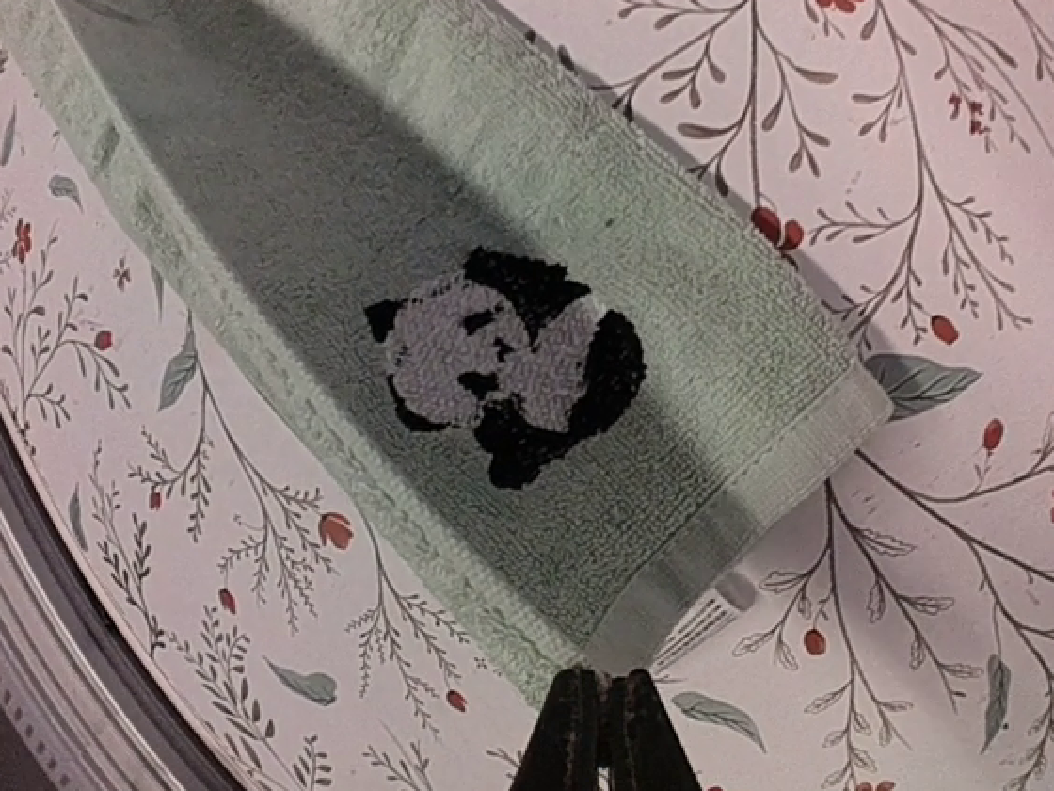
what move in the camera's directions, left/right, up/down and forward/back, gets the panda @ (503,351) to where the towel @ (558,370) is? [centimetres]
right: 1.3 centimeters; down: 0.4 centimeters; back: 0.1 centimeters
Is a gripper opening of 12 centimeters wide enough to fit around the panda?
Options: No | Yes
Yes
